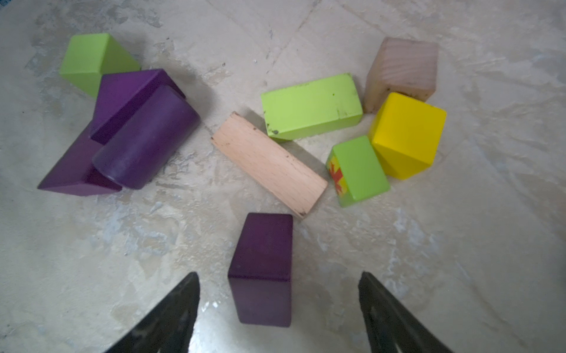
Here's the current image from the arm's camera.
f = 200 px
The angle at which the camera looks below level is 75 degrees.
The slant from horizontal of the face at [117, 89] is 0 degrees.
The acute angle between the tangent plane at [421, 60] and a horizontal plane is 1 degree.
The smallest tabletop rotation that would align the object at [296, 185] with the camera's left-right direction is 38 degrees.
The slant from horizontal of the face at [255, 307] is 47 degrees.
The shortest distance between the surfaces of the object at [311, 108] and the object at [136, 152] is 4.2cm.
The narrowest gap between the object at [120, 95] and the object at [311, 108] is 5.0cm.
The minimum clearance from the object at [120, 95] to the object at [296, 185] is 3.0cm.
